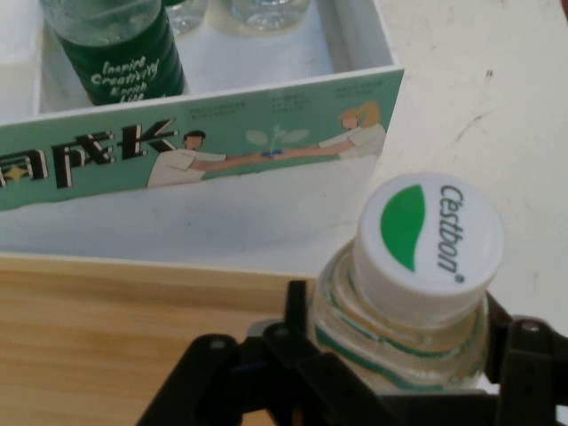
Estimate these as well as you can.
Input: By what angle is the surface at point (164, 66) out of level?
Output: 88 deg
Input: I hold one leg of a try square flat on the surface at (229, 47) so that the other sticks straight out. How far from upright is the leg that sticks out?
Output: 1 deg
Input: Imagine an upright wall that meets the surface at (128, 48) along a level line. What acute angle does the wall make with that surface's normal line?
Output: 84 deg
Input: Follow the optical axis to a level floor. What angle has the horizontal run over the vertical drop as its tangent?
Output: 27 deg
